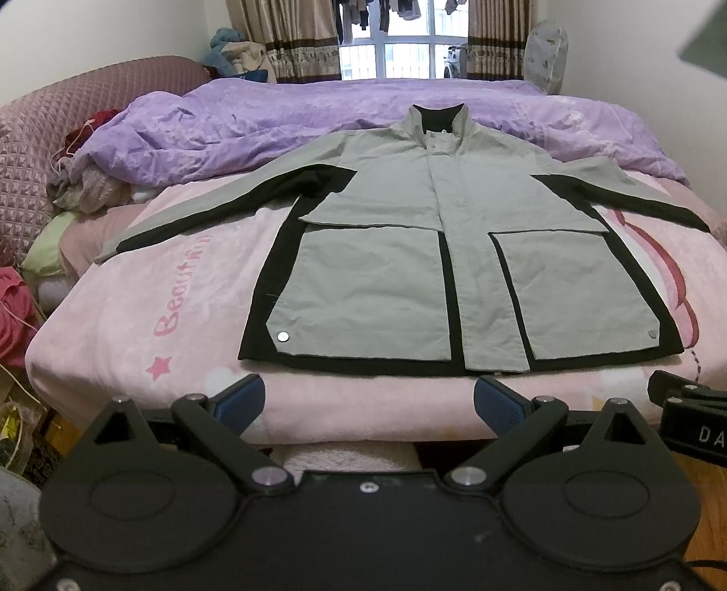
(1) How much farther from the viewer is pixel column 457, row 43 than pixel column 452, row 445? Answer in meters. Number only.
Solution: 2.745
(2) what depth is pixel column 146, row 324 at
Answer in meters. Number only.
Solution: 0.366
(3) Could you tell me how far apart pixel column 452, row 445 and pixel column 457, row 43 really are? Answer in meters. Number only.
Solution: 4.227
